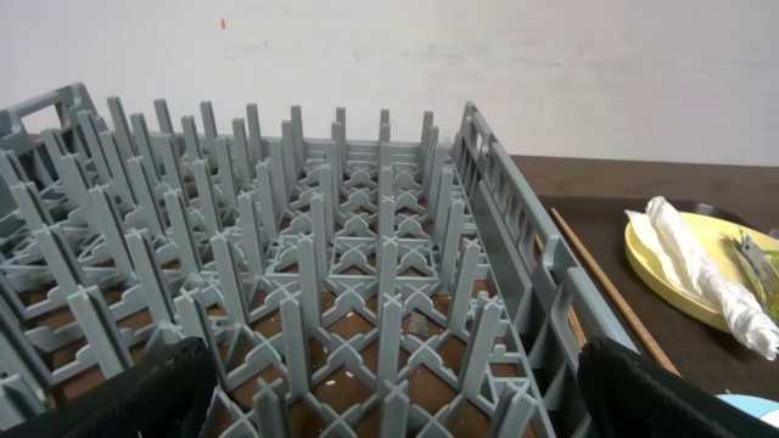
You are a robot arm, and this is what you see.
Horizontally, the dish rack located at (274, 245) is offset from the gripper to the left.
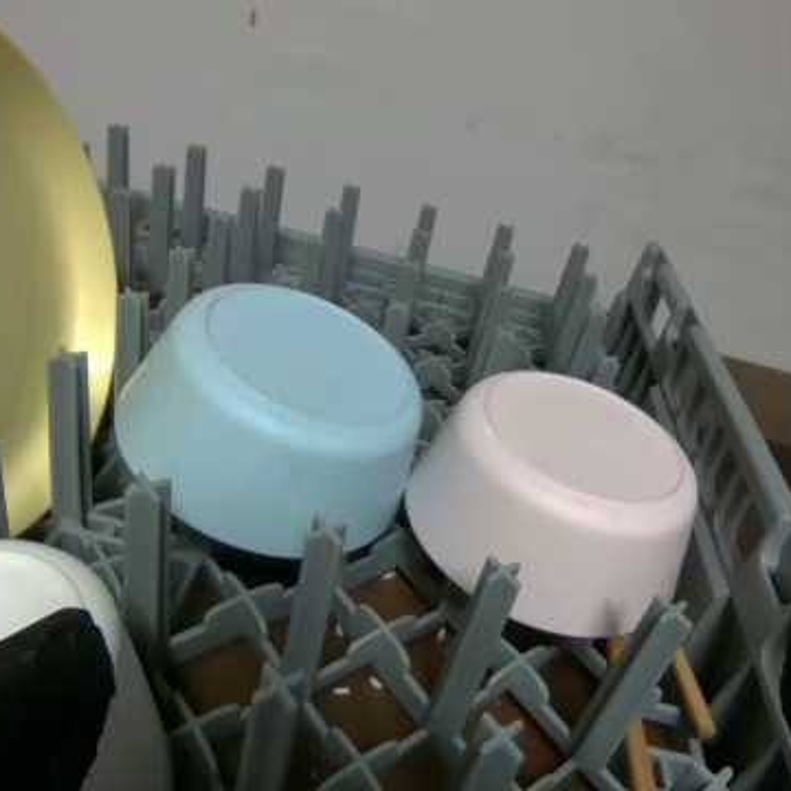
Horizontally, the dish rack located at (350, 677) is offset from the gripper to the left.
